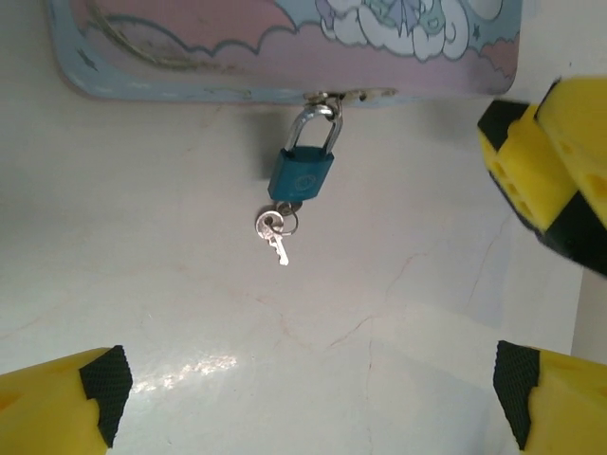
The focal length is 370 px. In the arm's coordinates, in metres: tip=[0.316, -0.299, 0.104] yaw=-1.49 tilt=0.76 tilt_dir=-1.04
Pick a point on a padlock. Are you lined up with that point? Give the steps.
Padlock: pixel (302, 166)
Spot straight below the gripper: (178, 289)
Gap right in the picture ≈ 0.044 m
Gap up in the picture ≈ 0.051 m
Picture right, in the arm's axes = (cos(yaw), sin(yaw)) = (cos(-1.49), sin(-1.49)) = (0.081, -0.997)
Picture up, in the arm's axes = (-sin(yaw), cos(yaw)) = (0.997, 0.081)
Move = gap right * picture right + gap up * picture up = 0.044 * (0.081, -0.997) + 0.051 * (0.997, 0.081) = (0.054, -0.040) m
Goal = tip + move = (0.316, -0.299) + (0.054, -0.040) = (0.370, -0.339) m
Distance to move = sqrt(0.054^2 + (-0.040)^2) = 0.067 m
Lined up (within 0.02 m)? 0.067 >= 0.02, so no
